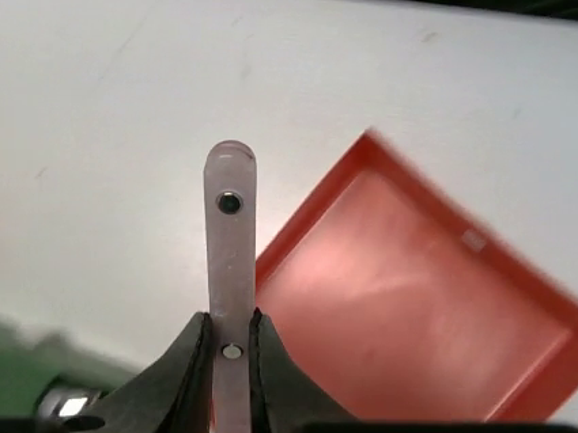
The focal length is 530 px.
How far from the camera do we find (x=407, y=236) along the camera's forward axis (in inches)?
14.81

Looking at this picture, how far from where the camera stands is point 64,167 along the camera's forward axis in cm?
40.8

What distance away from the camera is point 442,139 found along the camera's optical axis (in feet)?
1.276

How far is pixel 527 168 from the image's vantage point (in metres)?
0.380

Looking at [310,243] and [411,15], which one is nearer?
[310,243]

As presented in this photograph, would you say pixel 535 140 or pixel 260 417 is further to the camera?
pixel 535 140

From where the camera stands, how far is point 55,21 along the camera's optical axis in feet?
1.422

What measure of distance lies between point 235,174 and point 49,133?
34.6cm

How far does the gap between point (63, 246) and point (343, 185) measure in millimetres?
215

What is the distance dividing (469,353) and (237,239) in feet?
0.919

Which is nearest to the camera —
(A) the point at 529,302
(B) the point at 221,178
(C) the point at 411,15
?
(B) the point at 221,178

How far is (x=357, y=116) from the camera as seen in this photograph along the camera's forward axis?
1.300 ft

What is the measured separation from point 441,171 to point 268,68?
0.484 feet

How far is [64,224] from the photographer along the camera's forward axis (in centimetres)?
39.9

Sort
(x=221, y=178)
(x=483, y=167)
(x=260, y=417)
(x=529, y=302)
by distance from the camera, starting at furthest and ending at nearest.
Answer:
1. (x=483, y=167)
2. (x=529, y=302)
3. (x=221, y=178)
4. (x=260, y=417)

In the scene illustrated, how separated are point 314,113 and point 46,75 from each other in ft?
0.712

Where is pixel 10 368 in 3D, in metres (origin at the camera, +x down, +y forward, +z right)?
(0.114, 0.380, -0.211)

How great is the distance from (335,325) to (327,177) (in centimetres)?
10.2

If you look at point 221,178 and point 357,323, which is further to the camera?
point 357,323

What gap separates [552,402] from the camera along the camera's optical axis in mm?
314

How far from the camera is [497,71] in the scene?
0.394 metres

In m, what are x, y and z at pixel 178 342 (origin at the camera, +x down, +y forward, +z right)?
(0.028, 0.115, -0.025)

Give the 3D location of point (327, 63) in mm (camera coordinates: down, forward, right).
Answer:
(-112, 405, 27)
